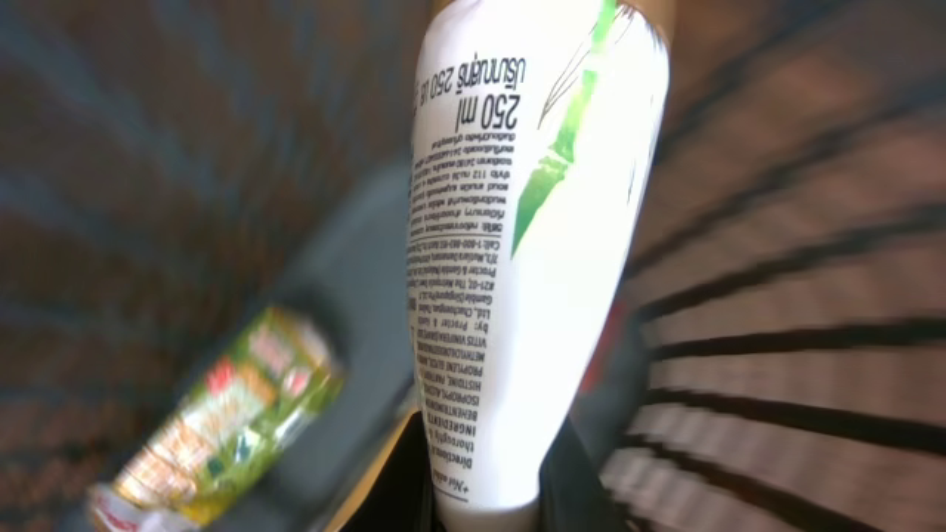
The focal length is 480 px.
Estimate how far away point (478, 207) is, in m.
0.071
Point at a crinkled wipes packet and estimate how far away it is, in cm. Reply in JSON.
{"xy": [271, 383], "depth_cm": 23.8}
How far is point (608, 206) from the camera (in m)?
0.075
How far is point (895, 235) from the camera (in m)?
0.147
